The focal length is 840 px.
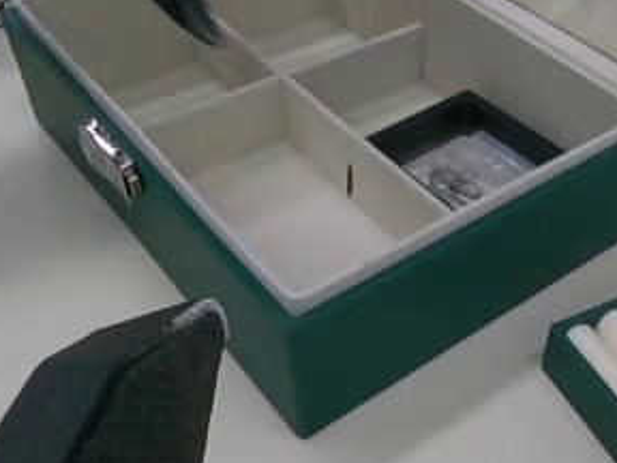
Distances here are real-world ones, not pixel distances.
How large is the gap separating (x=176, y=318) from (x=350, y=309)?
164mm

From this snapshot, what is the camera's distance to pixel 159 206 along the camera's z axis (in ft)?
0.993

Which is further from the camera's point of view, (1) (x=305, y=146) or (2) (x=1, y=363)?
(1) (x=305, y=146)

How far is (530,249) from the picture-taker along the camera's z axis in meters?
0.298

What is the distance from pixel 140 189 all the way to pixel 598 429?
0.180 m

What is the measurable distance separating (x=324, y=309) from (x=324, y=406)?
0.043 m

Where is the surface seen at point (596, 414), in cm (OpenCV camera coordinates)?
(9.7, 6.2, 27.1)

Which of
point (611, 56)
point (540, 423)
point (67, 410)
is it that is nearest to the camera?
point (67, 410)

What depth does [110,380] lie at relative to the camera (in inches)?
2.96

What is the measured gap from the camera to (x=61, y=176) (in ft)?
1.269

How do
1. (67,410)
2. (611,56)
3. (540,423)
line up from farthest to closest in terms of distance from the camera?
(611,56) > (540,423) > (67,410)

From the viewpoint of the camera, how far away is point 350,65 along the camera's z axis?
0.389 metres

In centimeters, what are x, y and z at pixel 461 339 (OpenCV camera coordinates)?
(5.7, 4.1, 30.7)

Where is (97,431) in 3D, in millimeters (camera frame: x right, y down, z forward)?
(-17, 16, 70)

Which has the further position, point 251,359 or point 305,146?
point 305,146

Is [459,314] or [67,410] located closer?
[67,410]

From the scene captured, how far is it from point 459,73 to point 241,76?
4.00 inches

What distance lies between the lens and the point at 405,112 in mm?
399

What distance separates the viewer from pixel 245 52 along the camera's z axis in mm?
390

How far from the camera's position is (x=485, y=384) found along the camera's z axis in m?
0.293

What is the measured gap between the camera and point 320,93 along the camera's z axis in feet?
1.274

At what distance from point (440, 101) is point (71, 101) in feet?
0.541

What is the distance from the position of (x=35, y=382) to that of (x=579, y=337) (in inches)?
9.27
